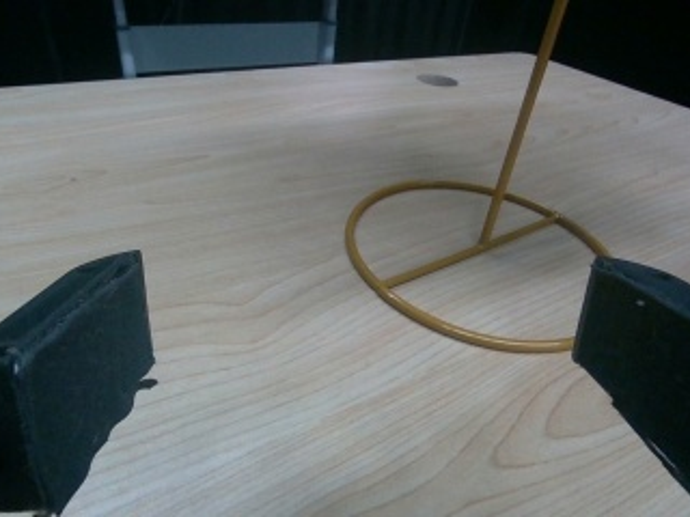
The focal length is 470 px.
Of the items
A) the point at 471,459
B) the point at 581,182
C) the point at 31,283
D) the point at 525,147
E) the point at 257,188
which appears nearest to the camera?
the point at 471,459

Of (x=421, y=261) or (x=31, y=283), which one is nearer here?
(x=31, y=283)

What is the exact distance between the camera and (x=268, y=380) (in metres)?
0.19

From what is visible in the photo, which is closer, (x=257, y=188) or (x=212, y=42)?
(x=257, y=188)

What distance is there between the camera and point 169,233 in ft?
0.87

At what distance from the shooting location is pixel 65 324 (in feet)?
0.21

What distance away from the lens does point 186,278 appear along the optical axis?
0.24m

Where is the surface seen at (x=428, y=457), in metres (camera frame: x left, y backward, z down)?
(-0.030, -0.174, 0.073)

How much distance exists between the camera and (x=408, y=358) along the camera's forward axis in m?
0.21

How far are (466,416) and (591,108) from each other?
18.58 inches

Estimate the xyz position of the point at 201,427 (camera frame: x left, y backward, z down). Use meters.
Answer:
(0.054, -0.172, 0.063)

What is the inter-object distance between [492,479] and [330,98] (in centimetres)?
40.0

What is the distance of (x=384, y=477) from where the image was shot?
0.17 m

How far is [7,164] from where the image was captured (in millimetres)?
308

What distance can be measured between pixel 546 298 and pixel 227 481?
18.5 centimetres

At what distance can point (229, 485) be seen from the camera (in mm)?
157

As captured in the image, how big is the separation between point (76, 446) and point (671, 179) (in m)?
0.46
